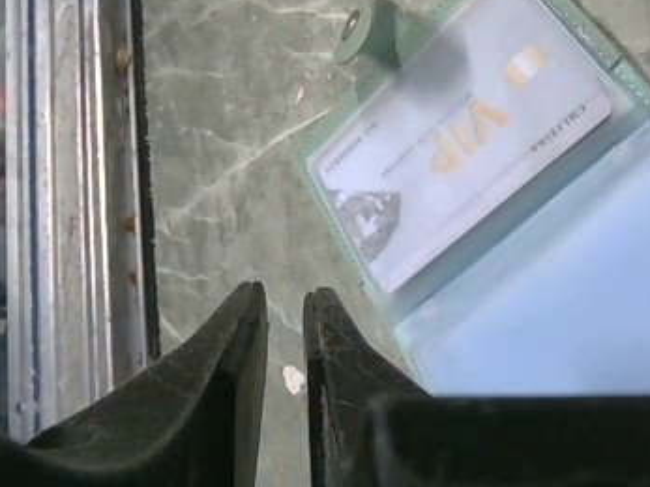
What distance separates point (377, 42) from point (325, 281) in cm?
8.5

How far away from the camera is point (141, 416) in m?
0.08

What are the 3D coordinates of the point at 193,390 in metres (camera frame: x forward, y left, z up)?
(0.092, 0.016, -0.018)

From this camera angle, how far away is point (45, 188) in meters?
0.38

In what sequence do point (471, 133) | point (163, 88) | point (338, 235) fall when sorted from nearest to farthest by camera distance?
point (471, 133) < point (338, 235) < point (163, 88)

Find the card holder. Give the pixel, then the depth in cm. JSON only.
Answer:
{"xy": [635, 291], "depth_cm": 18.8}

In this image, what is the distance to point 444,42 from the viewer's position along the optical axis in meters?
0.23

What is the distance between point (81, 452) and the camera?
7.1 centimetres

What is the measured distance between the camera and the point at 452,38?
0.23m

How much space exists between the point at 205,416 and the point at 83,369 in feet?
0.92

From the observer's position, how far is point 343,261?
252 millimetres

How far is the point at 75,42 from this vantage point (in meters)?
0.37

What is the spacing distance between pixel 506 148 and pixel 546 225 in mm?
24

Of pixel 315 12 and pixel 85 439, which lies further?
pixel 315 12

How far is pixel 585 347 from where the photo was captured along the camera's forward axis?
196mm

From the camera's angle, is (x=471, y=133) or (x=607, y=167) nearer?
(x=607, y=167)

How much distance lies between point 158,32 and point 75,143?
7.6 cm

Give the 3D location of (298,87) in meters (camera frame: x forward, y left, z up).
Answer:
(0.272, 0.010, 0.058)
